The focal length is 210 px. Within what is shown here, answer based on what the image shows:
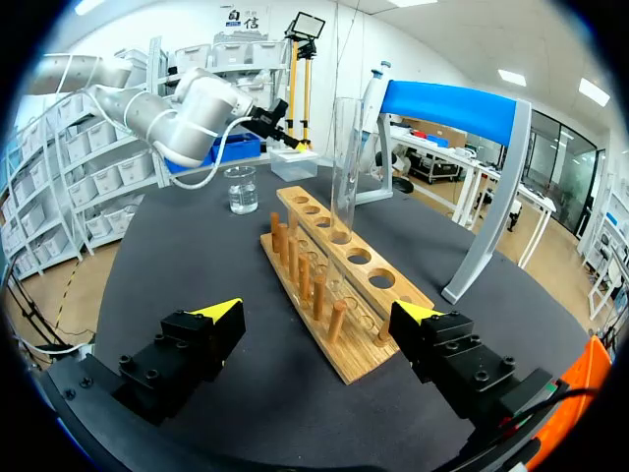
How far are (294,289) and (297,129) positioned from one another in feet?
7.720

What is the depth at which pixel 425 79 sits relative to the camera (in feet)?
8.812

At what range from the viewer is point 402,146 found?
2995mm

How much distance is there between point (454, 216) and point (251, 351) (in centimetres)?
194.6

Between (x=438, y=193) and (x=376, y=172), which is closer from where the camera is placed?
(x=376, y=172)

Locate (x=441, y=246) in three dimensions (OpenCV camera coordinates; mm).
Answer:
(221, 30, 325)

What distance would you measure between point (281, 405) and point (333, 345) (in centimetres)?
7.7

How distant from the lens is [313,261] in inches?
10.55

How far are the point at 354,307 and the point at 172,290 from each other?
23.9 centimetres

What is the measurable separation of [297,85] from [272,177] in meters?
2.003

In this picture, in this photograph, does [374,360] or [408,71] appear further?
[408,71]

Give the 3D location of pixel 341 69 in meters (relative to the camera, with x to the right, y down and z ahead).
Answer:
(0.294, -2.048, 2.066)

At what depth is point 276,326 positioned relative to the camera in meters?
0.202

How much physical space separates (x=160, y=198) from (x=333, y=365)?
0.604 metres

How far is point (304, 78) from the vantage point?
1.909 metres

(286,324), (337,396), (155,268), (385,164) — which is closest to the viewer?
(337,396)

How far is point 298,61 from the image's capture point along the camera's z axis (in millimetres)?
1765

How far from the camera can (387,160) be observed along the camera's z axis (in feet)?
1.403

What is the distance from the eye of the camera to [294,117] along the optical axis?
6.981ft

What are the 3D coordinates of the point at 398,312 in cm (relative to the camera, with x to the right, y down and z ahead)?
(4.4, 4.6, 10.3)

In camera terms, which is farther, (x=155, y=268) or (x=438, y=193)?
(x=438, y=193)

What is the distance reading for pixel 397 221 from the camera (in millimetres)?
393

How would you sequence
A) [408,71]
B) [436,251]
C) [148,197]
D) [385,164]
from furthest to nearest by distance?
1. [408,71]
2. [148,197]
3. [385,164]
4. [436,251]
